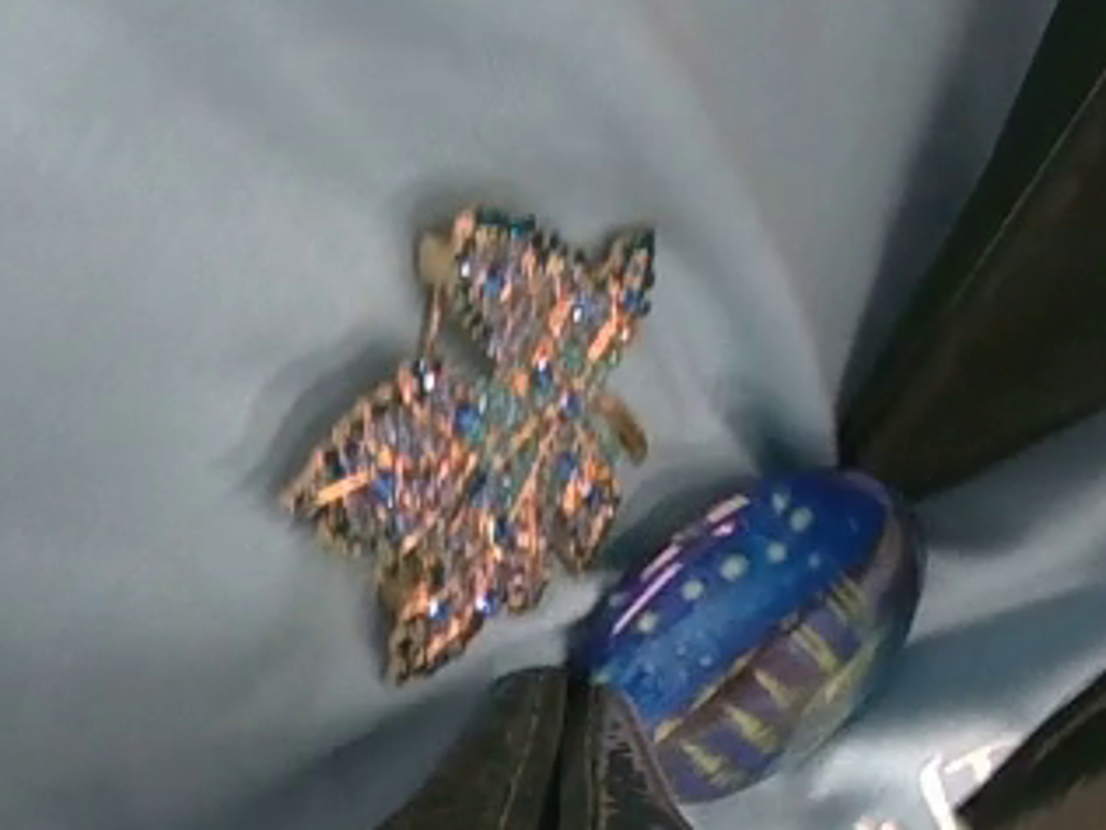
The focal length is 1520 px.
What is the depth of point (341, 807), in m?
0.132
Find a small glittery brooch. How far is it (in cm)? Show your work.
Position in the image: (463, 478)
Endpoints: (388, 620), (586, 253)
Span in pixels = sqrt((586 - 388)^2 + (620 - 253)^2) = 417 px
True span: about 3.5 cm
Depth = focal length * true span / span in pixels = 1520 * 3.5 / 417 = 12.8 cm
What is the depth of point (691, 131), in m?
0.134
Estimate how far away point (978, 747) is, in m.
0.168
